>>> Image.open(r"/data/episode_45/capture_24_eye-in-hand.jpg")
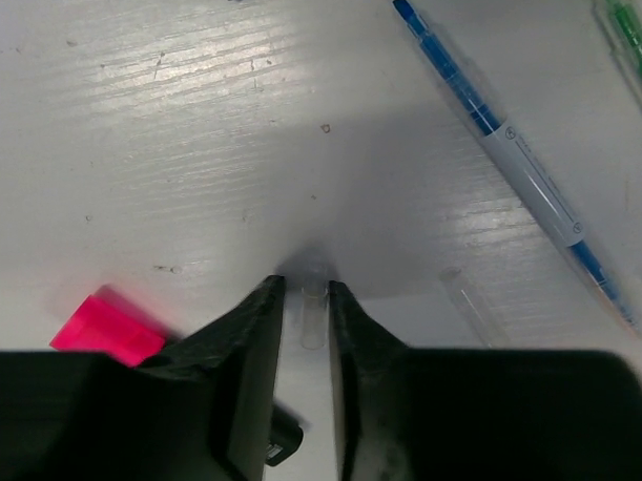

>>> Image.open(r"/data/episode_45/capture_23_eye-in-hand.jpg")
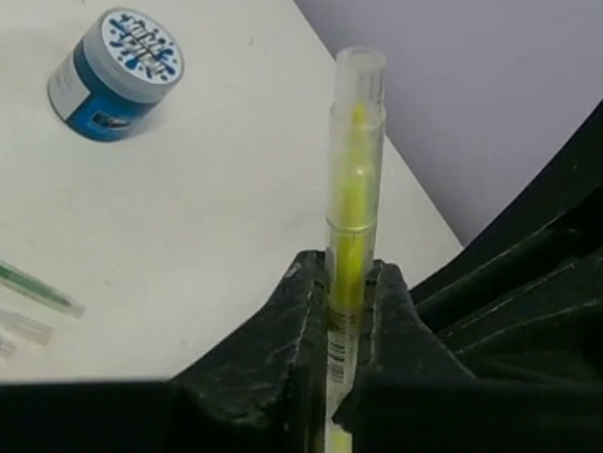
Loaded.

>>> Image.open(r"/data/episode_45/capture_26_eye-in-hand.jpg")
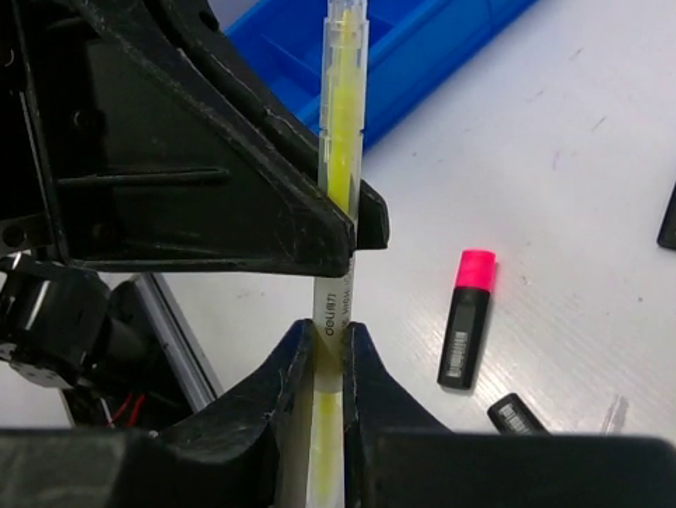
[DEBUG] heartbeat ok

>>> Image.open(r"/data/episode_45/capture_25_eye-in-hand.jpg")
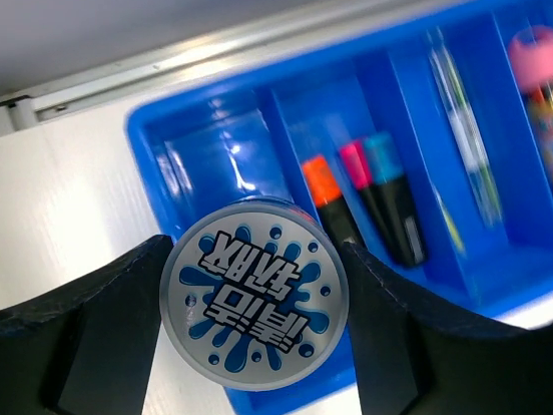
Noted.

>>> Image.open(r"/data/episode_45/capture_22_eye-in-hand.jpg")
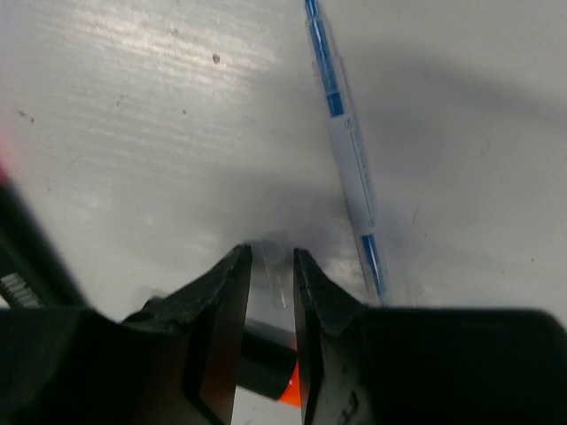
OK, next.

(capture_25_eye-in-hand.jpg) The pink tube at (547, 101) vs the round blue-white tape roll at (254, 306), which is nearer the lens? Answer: The round blue-white tape roll.
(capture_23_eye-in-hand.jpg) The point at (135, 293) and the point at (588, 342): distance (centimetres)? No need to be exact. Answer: 33 centimeters.
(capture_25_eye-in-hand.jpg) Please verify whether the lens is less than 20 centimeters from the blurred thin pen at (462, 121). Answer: Nope.
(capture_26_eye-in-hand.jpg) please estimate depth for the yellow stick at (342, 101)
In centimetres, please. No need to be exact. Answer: 12 centimeters.
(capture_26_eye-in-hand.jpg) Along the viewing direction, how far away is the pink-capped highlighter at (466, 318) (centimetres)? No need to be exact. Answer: 39 centimeters.
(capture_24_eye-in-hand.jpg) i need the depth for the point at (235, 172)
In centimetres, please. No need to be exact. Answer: 13 centimeters.
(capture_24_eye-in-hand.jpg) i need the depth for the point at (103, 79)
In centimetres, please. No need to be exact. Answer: 12 centimeters.
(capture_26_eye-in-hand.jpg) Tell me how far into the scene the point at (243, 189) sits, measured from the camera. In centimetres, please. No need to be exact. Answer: 13 centimeters.
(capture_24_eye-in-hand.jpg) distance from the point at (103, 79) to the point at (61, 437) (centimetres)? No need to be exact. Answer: 12 centimeters.
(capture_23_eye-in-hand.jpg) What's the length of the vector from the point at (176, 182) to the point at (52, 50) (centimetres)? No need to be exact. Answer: 13 centimeters.
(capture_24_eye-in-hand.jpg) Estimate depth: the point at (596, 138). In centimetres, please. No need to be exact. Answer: 13 centimeters.
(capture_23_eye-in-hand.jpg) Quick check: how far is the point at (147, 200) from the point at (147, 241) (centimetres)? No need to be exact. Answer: 3 centimeters.
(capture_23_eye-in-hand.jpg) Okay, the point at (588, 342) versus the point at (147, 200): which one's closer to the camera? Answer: The point at (588, 342).
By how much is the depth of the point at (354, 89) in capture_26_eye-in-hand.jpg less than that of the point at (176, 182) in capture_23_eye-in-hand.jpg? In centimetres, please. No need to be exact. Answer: 39 centimeters.
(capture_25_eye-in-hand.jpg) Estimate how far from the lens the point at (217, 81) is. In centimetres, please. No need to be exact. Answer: 22 centimeters.
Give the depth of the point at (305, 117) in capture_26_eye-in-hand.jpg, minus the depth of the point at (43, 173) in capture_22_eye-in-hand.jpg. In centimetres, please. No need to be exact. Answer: 32 centimeters.
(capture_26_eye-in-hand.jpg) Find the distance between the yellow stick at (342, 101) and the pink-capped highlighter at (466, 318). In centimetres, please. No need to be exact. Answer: 29 centimeters.
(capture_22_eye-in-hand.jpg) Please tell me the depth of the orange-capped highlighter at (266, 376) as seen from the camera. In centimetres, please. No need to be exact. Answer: 15 centimeters.
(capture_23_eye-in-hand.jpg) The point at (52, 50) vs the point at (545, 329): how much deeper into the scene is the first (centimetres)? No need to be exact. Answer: 33 centimeters.
